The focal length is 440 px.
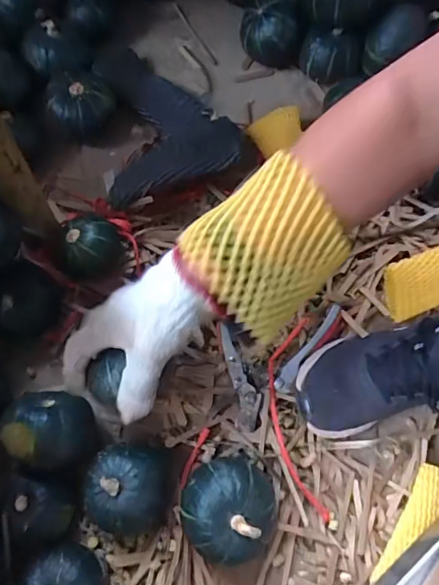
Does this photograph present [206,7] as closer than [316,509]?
No

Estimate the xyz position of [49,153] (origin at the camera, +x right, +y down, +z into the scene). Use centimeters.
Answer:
(-21.5, -17.6, 55.6)

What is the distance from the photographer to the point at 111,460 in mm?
410

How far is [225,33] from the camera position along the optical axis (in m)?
0.657

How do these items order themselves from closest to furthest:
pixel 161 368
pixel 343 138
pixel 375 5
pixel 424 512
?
pixel 343 138
pixel 161 368
pixel 424 512
pixel 375 5

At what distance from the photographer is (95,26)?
0.589 meters

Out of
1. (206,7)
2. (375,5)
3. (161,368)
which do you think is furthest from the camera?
(206,7)

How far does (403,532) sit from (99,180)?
20.00 inches

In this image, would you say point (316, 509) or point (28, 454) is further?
point (316, 509)

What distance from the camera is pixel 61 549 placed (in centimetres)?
39.3

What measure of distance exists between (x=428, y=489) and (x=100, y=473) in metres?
0.309

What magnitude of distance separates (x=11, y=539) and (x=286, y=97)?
619 millimetres

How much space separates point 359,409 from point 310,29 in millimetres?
472

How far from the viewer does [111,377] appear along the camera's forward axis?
0.374 metres

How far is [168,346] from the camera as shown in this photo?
35.1 cm

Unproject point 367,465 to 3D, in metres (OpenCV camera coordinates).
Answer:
(0.158, 0.185, 0.474)

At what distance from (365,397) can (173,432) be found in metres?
0.201

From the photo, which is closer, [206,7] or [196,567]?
[196,567]

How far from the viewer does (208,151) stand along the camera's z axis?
0.487 metres

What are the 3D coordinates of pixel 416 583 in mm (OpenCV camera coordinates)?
(159, 236, 358)

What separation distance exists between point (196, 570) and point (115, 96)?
552mm

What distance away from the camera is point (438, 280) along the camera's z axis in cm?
49.9

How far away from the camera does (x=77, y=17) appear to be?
1.905 ft
